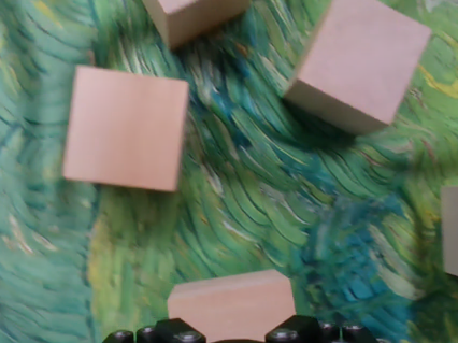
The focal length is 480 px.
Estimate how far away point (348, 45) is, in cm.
26.5
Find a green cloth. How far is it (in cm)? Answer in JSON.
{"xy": [45, 259], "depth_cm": 30.7}
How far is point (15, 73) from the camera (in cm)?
30.2
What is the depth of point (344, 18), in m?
0.26
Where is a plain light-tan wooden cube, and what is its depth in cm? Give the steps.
Pixel: (368, 42)
Endpoints: (311, 42), (406, 86)
Apparent size = √((406 - 311)² + (86 - 42)²) = 105 px
Real size ≈ 5.8 cm
Distance = focal length × real size / apparent size = 480 × 5.8 / 105 = 26.5 cm
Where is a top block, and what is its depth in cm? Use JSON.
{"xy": [184, 17], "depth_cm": 27.0}
